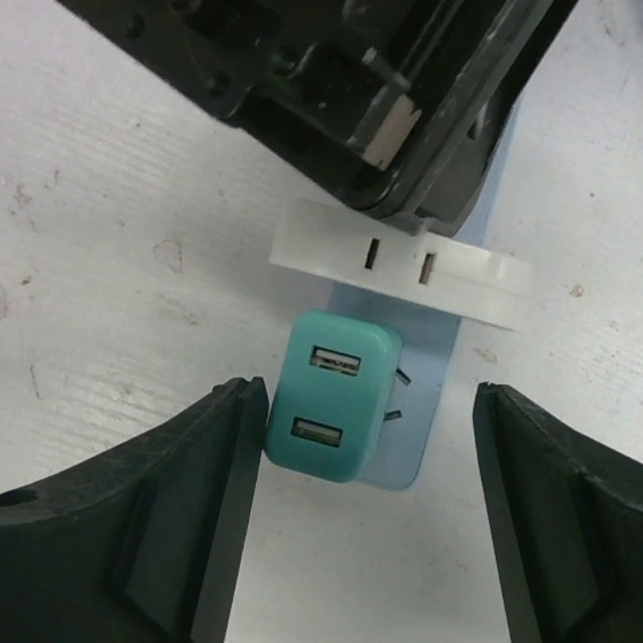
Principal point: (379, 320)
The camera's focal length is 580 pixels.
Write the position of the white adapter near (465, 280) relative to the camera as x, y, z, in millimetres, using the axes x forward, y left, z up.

(137, -20, 9)

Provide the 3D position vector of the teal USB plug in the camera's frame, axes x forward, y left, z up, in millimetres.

(144, 9, -8)

